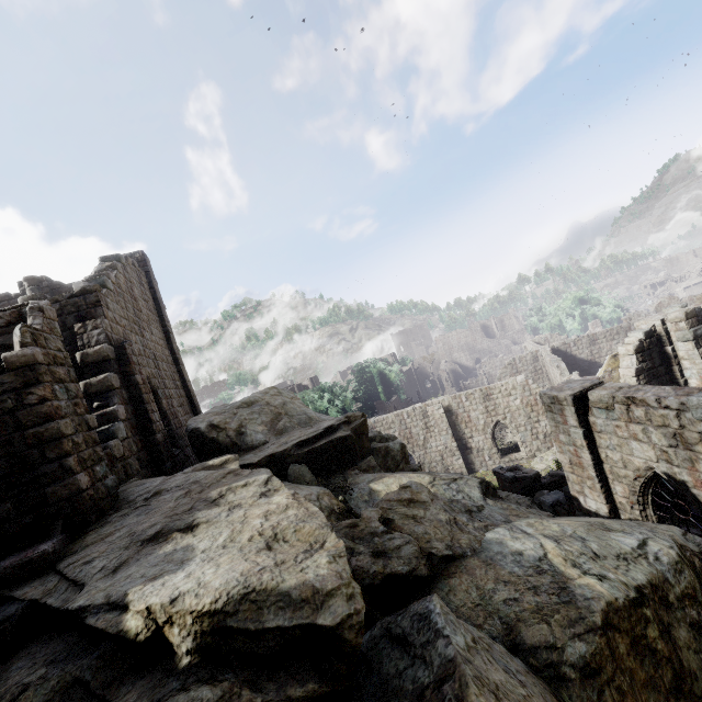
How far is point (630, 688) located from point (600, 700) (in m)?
0.37

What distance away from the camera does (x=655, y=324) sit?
1708 cm

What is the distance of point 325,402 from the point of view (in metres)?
37.4

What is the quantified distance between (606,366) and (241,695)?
28.7m

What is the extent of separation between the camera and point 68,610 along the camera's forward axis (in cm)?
377

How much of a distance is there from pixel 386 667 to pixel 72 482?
223 inches

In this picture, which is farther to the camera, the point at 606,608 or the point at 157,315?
the point at 157,315

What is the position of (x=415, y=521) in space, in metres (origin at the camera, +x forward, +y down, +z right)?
(6.20, 3.01, 1.13)

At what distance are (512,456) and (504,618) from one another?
25805mm

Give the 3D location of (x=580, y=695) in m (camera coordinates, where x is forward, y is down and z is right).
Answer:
(3.52, 3.46, 2.30)

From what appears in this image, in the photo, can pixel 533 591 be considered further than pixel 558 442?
No

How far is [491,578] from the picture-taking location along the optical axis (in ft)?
16.3

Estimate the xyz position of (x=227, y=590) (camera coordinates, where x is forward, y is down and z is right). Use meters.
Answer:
(3.08, 2.11, -1.08)

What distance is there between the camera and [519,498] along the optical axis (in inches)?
404

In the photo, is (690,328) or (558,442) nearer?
(558,442)

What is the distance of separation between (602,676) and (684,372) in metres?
18.9

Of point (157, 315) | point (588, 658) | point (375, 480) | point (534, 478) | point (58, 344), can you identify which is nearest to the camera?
point (588, 658)

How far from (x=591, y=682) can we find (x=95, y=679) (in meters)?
4.84

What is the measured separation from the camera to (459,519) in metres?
6.27

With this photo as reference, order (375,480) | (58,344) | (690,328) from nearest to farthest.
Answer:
(58,344) → (375,480) → (690,328)

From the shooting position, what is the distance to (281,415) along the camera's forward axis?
15.0m

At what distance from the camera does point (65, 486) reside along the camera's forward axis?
5.87 metres

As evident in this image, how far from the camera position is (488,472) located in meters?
27.8
